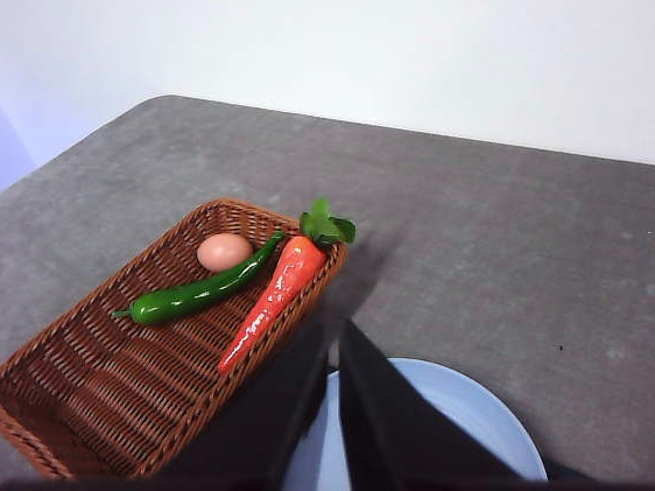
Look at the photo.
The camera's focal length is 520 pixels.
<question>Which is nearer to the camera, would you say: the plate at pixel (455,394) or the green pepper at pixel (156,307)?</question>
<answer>the plate</answer>
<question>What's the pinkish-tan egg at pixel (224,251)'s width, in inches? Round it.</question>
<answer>2 inches</answer>
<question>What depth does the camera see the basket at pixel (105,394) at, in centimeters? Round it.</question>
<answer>46 centimeters</answer>
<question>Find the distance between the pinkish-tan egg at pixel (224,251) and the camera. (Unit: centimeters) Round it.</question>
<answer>53 centimeters</answer>
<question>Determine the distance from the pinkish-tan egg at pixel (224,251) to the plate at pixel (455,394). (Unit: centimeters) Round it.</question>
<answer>26 centimeters</answer>
